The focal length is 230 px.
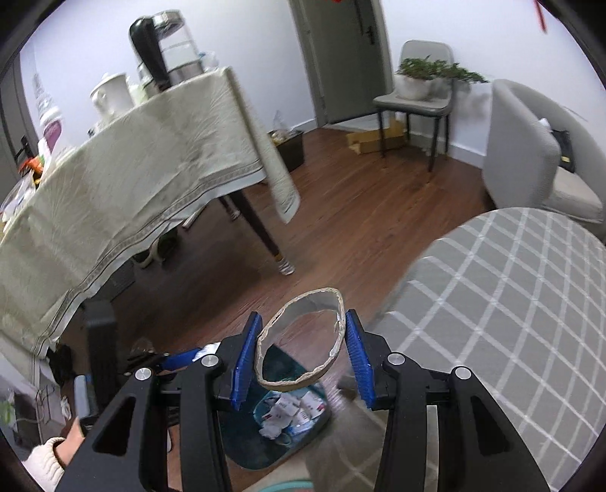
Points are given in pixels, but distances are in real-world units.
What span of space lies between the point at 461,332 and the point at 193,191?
0.526 metres

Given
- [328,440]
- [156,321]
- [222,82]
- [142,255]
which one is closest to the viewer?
[222,82]

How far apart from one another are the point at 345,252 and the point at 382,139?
0.791 m

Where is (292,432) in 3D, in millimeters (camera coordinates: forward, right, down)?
(486, -27, 470)

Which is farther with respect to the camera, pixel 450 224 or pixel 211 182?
pixel 450 224

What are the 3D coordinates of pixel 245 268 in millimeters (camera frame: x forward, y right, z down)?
(960, -239, 56)

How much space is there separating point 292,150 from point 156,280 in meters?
1.125

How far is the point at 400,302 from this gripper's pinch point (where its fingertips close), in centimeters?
8.3

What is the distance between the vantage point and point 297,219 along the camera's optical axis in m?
1.110

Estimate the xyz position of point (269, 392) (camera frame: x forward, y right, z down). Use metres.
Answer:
(0.589, -0.097, 0.400)

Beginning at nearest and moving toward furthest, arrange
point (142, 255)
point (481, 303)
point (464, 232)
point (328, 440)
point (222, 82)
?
1. point (481, 303)
2. point (464, 232)
3. point (222, 82)
4. point (328, 440)
5. point (142, 255)

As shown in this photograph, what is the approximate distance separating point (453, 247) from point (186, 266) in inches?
44.44

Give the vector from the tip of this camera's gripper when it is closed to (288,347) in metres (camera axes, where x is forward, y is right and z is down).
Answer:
(0.560, -0.046, 0.255)

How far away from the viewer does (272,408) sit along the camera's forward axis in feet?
1.757

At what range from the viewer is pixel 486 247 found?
0.176 m

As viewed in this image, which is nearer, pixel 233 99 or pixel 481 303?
pixel 481 303

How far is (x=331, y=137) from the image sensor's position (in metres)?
1.805

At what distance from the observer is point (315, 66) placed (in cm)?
165.7

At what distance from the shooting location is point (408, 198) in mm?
1058

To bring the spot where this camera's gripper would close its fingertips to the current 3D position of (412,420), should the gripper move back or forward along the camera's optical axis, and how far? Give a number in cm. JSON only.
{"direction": "back", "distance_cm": 8.4}

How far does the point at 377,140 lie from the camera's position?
1411 millimetres

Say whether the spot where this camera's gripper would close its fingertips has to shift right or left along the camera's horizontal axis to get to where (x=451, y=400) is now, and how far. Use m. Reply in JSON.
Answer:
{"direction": "right", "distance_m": 0.047}

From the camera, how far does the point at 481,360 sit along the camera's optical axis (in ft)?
0.377

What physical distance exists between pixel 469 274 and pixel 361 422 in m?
0.535

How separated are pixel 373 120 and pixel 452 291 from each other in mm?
2417

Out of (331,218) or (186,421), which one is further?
(331,218)

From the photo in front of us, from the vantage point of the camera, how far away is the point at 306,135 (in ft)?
6.489
